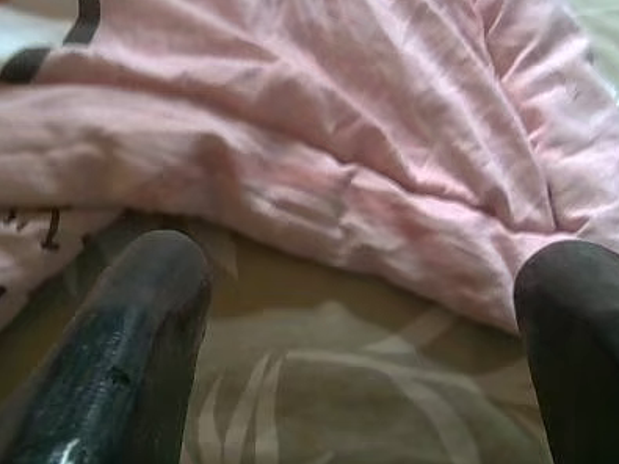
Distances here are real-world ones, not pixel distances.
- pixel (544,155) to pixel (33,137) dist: 0.190 m
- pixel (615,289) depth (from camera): 0.079 m
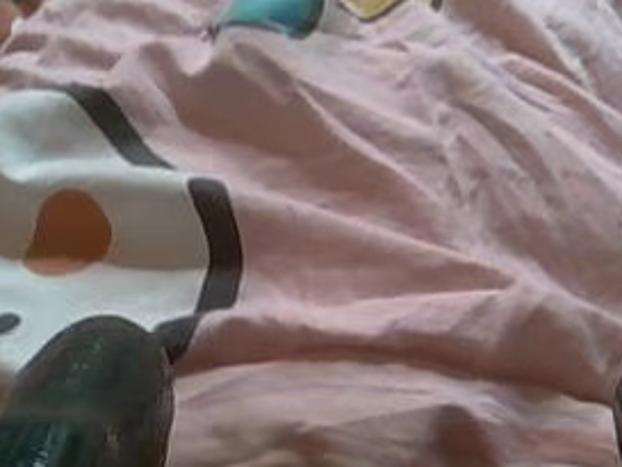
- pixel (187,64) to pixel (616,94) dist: 0.136 m
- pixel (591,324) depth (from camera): 0.230 m
